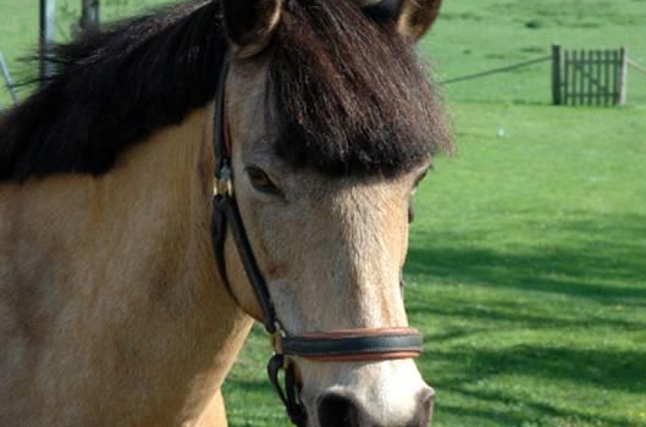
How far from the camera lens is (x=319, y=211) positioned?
2.51 meters

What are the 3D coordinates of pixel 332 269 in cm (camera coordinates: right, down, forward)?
(2, 10, 247)

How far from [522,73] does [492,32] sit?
5831mm

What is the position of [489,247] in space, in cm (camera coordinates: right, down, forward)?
(195, 40, 1629)

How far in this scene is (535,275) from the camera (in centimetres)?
1465

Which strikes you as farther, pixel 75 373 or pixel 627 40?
pixel 627 40

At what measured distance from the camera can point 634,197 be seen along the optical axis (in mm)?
20675

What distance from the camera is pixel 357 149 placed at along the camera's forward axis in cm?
251

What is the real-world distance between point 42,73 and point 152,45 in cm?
44

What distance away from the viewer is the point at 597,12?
4595cm

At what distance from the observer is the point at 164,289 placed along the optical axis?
2889mm

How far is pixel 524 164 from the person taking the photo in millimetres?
23972

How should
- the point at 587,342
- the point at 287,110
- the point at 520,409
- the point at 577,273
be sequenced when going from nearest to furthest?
the point at 287,110
the point at 520,409
the point at 587,342
the point at 577,273

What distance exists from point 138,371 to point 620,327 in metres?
9.62

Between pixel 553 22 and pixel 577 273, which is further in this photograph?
pixel 553 22

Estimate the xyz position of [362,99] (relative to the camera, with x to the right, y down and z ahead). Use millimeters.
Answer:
(72, -210, 2552)

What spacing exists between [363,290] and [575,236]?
15271 mm

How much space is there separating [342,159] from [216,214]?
0.33m

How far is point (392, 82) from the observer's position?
2.61 m

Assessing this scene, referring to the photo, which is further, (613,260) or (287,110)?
(613,260)

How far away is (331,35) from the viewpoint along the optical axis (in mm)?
2649

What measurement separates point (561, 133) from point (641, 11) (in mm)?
20183

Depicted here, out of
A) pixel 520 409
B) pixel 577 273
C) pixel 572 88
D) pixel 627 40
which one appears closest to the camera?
pixel 520 409
